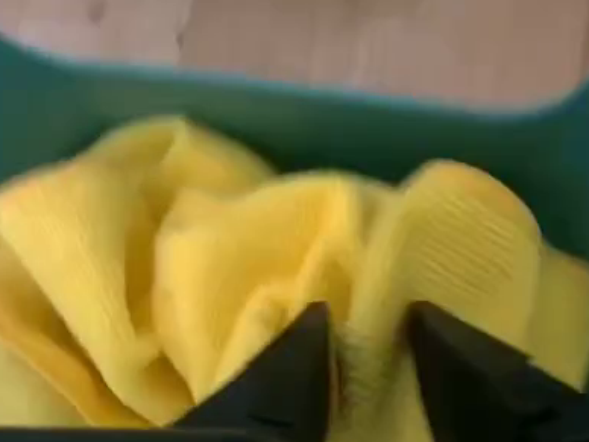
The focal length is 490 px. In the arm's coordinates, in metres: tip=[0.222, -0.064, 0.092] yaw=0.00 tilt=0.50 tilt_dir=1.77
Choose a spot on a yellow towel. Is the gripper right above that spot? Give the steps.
Yellow towel: at (287, 272)
Where the gripper would land: (368, 332)
Error right in the image ≈ -0.020 m
Error up in the image ≈ 0.014 m
Image right, in the arm's axes = (cos(yaw), sin(yaw)) = (cos(0.00), sin(0.00)) = (1.000, 0.000)
Image up, in the arm's axes = (-sin(yaw), cos(yaw)) = (0.000, 1.000)
Move = error right * image right + error up * image up = -0.020 * (1.000, 0.000) + 0.014 * (0.000, 1.000) = (-0.020, 0.014) m
Goal = tip + move = (0.222, -0.064) + (-0.020, 0.014) = (0.202, -0.050) m
Distance to move = sqrt((-0.020)^2 + 0.014^2) = 0.024 m
Lined up (within 0.02 m)? 0.024 >= 0.02, so no
